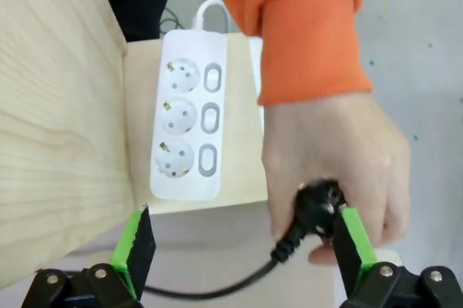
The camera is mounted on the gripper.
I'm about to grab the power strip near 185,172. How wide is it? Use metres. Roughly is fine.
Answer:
0.07 m
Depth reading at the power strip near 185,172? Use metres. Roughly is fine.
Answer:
0.31 m
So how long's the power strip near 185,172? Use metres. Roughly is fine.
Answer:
0.18 m
